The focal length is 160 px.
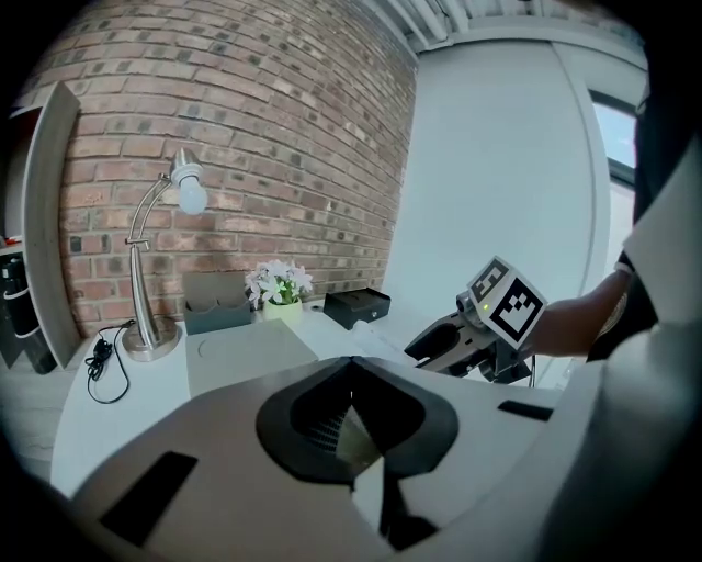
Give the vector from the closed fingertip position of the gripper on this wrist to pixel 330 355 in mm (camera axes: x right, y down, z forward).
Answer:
(-54, 147, 296)

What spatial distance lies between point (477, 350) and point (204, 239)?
605mm

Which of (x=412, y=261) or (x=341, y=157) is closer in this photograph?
(x=341, y=157)

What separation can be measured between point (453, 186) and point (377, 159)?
440 mm

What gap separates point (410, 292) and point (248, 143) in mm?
1026

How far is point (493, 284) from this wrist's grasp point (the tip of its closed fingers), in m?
0.163

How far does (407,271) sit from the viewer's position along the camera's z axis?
0.980 metres

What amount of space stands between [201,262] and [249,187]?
0.841 feet

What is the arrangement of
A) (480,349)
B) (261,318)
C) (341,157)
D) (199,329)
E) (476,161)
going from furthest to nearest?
(476,161) → (341,157) → (261,318) → (199,329) → (480,349)

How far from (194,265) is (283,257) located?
28.1 cm

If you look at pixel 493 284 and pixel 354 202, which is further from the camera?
pixel 354 202

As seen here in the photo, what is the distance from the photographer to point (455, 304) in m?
0.797

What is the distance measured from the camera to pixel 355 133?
58.4 centimetres

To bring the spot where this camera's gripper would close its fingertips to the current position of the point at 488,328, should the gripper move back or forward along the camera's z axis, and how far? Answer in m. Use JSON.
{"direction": "forward", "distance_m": 0.040}

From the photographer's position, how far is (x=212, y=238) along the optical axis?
0.378m

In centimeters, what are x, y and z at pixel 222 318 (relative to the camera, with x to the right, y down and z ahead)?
(-30.2, 9.8, 33.6)

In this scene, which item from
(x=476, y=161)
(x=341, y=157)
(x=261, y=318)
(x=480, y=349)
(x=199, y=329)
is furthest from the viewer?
(x=476, y=161)

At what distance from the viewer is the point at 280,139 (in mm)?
408

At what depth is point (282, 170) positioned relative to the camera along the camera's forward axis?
1.485ft

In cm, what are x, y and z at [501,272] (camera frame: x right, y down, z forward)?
(16.7, -0.6, 14.2)

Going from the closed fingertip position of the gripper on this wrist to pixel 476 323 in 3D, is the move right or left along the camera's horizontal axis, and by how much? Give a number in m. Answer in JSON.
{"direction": "right", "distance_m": 0.147}

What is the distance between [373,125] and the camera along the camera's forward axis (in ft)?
2.067

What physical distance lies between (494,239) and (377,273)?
670 mm

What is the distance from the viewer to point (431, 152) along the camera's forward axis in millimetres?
796

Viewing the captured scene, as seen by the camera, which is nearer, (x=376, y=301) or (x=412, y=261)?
(x=376, y=301)

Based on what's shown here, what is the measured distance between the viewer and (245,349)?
29.2cm

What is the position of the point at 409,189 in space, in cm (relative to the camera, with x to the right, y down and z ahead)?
(38.0, -55.2, 92.0)
